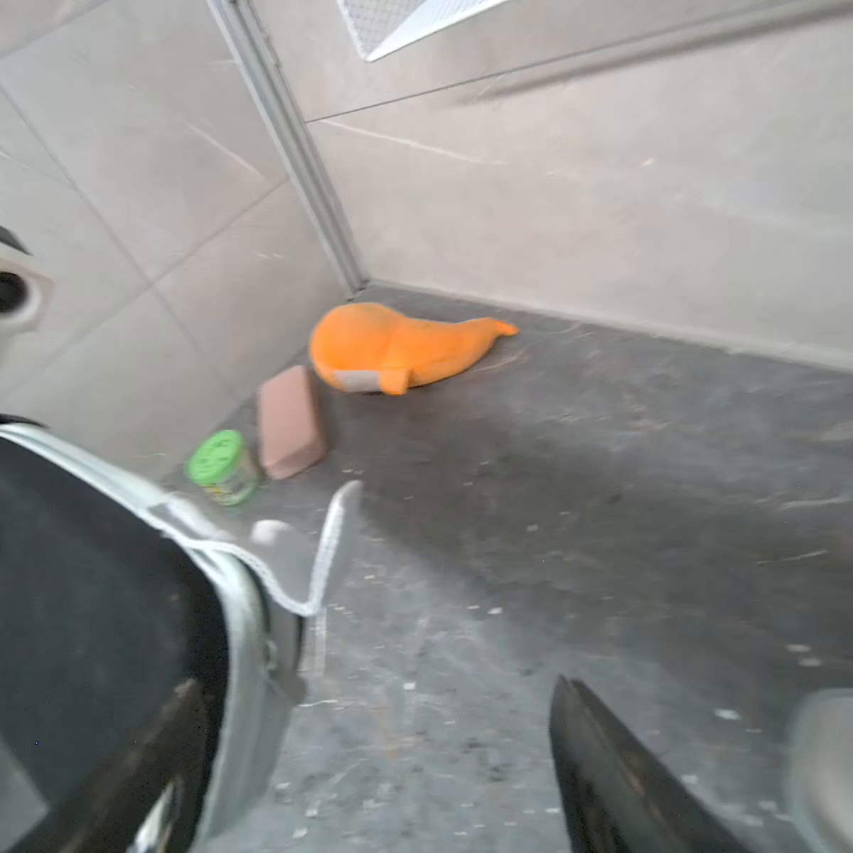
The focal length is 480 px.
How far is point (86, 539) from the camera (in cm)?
13.2
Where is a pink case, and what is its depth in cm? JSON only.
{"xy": [292, 421], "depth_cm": 54.5}
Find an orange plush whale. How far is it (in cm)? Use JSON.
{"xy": [392, 346], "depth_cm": 50.6}
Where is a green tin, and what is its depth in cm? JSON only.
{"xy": [222, 457], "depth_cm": 51.6}
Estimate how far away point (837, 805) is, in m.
0.223
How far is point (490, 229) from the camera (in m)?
0.522
